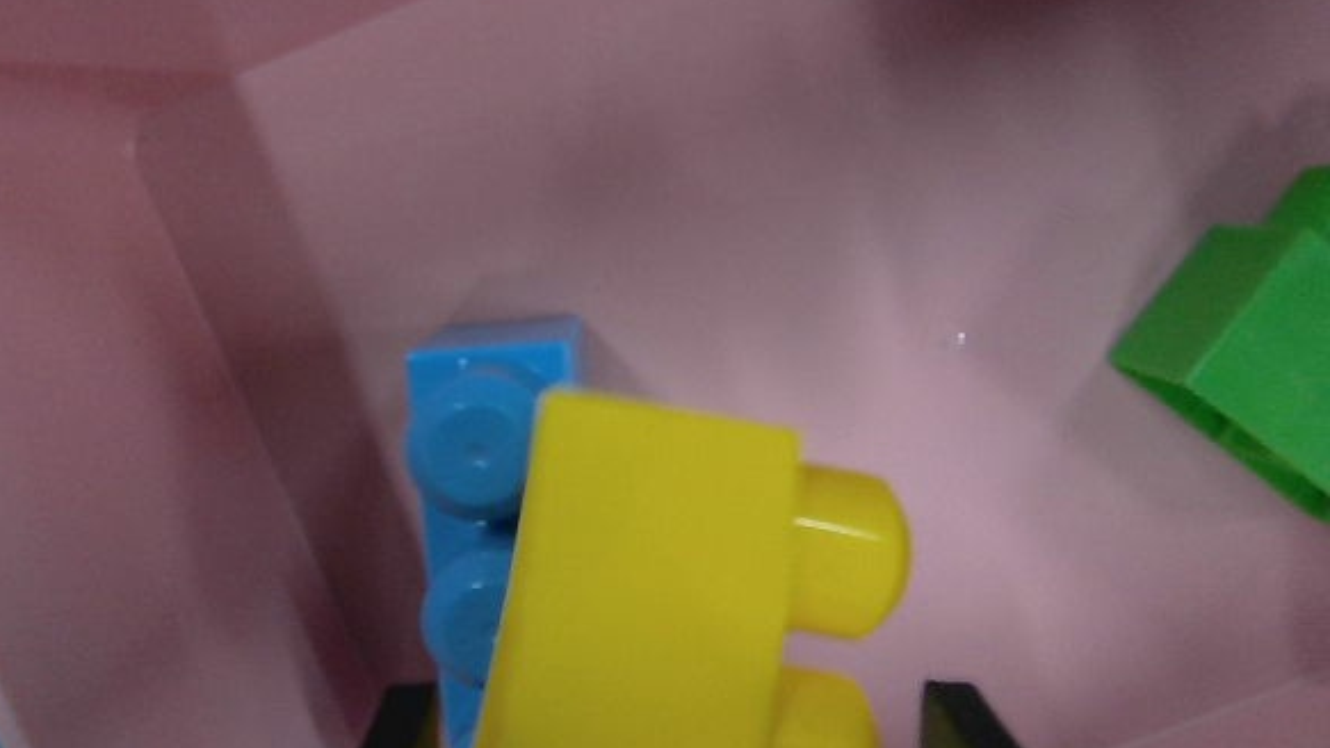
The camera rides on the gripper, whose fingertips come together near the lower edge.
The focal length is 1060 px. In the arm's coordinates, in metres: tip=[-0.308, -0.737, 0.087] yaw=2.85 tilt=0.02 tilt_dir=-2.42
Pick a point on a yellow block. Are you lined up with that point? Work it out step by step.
Yellow block: pixel (649, 726)
Spot straight below the gripper: (688, 716)
Offset right in the image: about -0.006 m
Offset up in the image: about 0.007 m
Image right, in the arm's axes = (cos(yaw), sin(yaw)) = (cos(2.85), sin(2.85)) = (-0.958, 0.287)
Image up, in the arm's axes = (-sin(yaw), cos(yaw)) = (-0.287, -0.958)
Move = offset right * image right + offset up * image up = -0.006 * (-0.958, 0.287) + 0.007 * (-0.287, -0.958) = (0.004, -0.008) m
Goal = tip + move = (-0.308, -0.737) + (0.004, -0.008) = (-0.304, -0.745) m
Distance to move = sqrt(0.004^2 + (-0.008)^2) = 0.009 m
Lined up (within 0.02 m)? 0.009 < 0.02, so yes
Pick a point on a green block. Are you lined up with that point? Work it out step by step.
Green block: pixel (1230, 343)
Spot straight below the gripper: (688, 716)
Offset right in the image: about 0.112 m
Offset up in the image: about 0.049 m
Image right, in the arm's axes = (cos(yaw), sin(yaw)) = (cos(2.85), sin(2.85)) = (-0.958, 0.287)
Image up, in the arm's axes = (-sin(yaw), cos(yaw)) = (-0.287, -0.958)
Move = offset right * image right + offset up * image up = 0.112 * (-0.958, 0.287) + 0.049 * (-0.287, -0.958) = (-0.121, -0.015) m
Goal = tip + move = (-0.308, -0.737) + (-0.121, -0.015) = (-0.429, -0.752) m
Distance to move = sqrt((-0.121)^2 + (-0.015)^2) = 0.122 m
Lined up (within 0.02 m)? 0.122 >= 0.02, so no
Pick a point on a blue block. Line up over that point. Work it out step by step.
Blue block: pixel (480, 377)
Spot straight below the gripper: (688, 716)
Offset right in the image: about -0.033 m
Offset up in the image: about 0.048 m
Image right, in the arm's axes = (cos(yaw), sin(yaw)) = (cos(2.85), sin(2.85)) = (-0.958, 0.287)
Image up, in the arm's axes = (-sin(yaw), cos(yaw)) = (-0.287, -0.958)
Move = offset right * image right + offset up * image up = -0.033 * (-0.958, 0.287) + 0.048 * (-0.287, -0.958) = (0.018, -0.055) m
Goal = tip + move = (-0.308, -0.737) + (0.018, -0.055) = (-0.290, -0.792) m
Distance to move = sqrt(0.018^2 + (-0.055)^2) = 0.058 m
Already lined up (within 0.02 m)? 0.058 >= 0.02, so no
